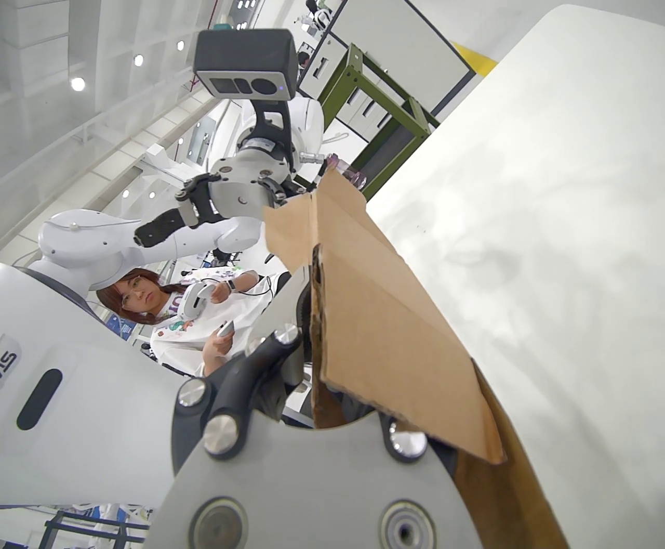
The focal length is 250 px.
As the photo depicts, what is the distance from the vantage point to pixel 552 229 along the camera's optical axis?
23.7 centimetres

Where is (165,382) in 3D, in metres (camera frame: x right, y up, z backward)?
(-0.285, -0.220, -0.424)

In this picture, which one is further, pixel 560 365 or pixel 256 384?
pixel 560 365

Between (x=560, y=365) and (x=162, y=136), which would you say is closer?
(x=560, y=365)

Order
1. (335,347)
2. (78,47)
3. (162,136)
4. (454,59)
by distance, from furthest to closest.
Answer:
(162,136), (78,47), (454,59), (335,347)

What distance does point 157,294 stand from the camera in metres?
0.955

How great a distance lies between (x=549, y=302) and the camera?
0.216 meters

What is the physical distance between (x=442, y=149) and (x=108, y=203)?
6232mm

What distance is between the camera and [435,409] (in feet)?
0.218

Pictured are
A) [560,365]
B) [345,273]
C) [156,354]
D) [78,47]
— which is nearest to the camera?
[345,273]

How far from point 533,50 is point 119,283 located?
4.122ft

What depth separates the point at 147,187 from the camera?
17.292 ft

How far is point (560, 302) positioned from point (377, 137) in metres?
0.998

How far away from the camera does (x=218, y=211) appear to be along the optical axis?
23.5cm

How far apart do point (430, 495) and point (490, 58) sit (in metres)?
1.823

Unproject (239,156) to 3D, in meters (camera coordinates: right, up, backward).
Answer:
(-0.083, 0.099, -0.235)

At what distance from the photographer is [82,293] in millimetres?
390

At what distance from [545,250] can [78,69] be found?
6.023 meters

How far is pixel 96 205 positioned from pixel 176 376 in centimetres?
583.2

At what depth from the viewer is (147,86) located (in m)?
4.931

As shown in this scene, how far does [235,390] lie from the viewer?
66 mm

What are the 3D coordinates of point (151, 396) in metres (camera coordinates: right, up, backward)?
(-0.282, -0.222, -0.380)

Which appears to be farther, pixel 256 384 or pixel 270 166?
pixel 270 166
